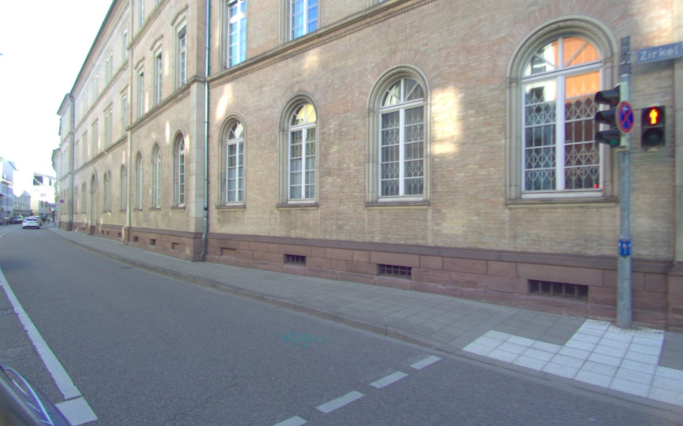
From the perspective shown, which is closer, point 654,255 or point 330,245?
point 654,255

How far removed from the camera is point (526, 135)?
658 cm

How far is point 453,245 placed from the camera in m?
7.11

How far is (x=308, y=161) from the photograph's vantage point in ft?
33.2

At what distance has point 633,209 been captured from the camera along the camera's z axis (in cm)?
523

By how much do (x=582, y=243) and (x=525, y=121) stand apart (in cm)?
218

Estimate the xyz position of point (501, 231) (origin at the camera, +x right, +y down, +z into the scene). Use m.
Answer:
(2.77, 0.32, 6.58)

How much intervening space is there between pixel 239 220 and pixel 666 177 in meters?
9.79

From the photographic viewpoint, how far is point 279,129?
10237 millimetres

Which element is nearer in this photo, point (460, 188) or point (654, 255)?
point (654, 255)

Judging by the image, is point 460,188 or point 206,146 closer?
point 460,188

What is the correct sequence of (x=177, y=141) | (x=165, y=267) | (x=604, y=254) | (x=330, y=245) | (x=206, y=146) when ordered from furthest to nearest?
(x=177, y=141), (x=206, y=146), (x=165, y=267), (x=330, y=245), (x=604, y=254)

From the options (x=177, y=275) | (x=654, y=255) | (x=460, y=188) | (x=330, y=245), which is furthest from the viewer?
(x=177, y=275)

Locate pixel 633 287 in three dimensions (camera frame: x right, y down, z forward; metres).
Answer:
(3.97, 0.99, 5.20)

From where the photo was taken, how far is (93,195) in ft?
100

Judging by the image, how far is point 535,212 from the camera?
6261 millimetres

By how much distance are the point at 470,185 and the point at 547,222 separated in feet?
4.57

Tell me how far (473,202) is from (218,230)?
824 cm

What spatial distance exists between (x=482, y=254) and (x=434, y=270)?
96 cm

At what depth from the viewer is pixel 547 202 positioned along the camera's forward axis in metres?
6.12

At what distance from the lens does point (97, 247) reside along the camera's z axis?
747 inches

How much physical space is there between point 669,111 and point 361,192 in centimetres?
525

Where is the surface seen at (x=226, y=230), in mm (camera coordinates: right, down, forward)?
(-3619, 540, 11844)
